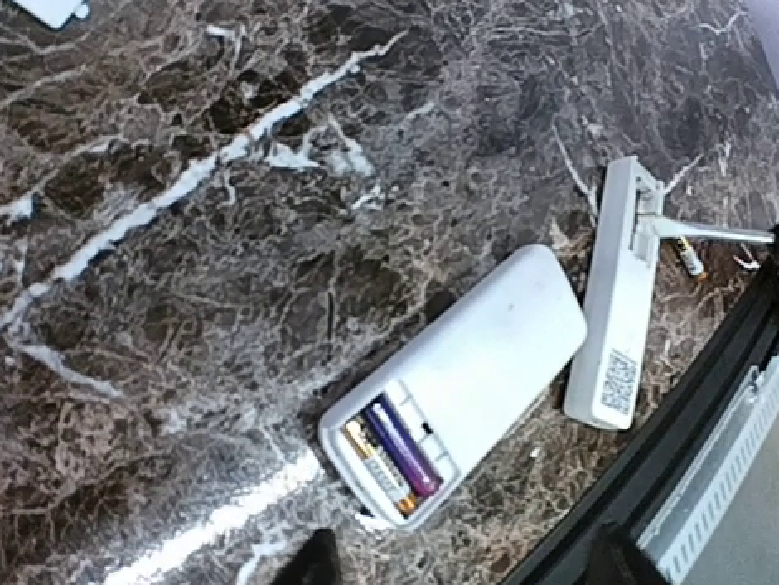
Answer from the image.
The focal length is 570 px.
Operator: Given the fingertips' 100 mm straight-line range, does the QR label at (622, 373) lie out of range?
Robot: Yes
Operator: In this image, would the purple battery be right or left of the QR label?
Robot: Left
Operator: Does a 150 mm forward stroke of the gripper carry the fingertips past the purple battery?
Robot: Yes
